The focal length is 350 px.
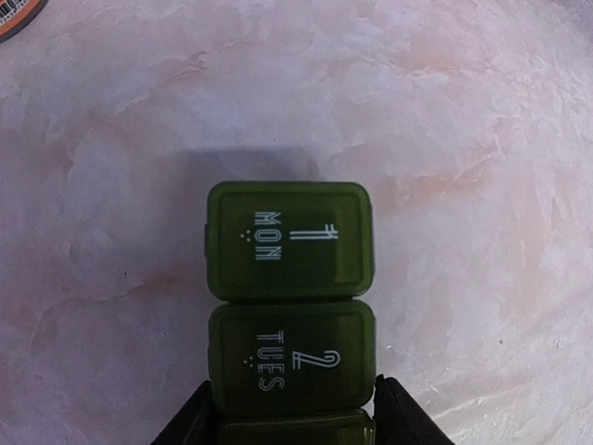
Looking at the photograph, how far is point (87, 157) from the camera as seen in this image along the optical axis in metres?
0.101

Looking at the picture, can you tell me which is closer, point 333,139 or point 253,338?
point 253,338

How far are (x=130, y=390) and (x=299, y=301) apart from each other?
64mm

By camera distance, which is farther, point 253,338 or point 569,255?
point 569,255

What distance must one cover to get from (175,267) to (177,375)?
34mm

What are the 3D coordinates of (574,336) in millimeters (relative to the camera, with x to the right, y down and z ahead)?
(129, 53, 118)

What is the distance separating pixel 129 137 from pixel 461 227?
119mm

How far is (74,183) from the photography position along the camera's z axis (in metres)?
0.099

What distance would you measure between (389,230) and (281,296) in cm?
4.8

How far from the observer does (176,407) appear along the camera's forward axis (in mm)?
94

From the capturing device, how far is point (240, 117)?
109 mm

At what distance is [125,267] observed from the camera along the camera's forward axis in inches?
3.86

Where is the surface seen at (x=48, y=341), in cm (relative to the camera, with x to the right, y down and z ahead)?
(-8.3, 4.0, 9.0)

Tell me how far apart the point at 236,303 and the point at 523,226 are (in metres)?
0.115

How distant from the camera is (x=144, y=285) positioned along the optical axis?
0.098 metres

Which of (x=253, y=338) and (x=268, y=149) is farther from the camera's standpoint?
(x=268, y=149)

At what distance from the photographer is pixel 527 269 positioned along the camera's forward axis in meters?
0.117

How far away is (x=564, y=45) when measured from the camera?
14.3 centimetres

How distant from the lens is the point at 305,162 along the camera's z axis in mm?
110

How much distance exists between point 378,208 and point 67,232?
10.4 cm

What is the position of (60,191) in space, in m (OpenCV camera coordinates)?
(-0.079, -0.010, 0.098)
